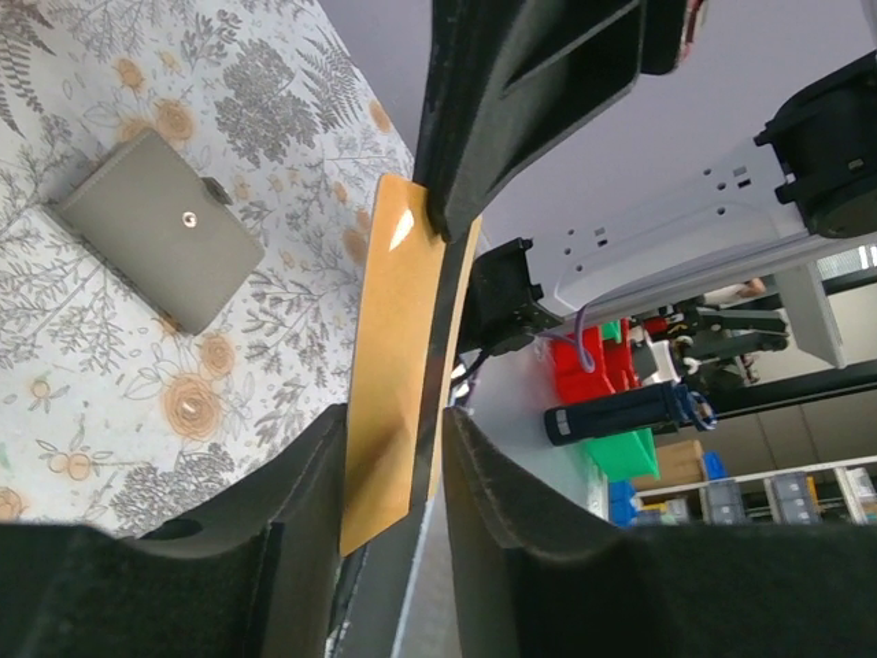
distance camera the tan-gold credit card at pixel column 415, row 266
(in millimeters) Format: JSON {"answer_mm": 147}
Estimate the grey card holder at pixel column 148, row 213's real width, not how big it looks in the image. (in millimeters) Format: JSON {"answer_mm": 101}
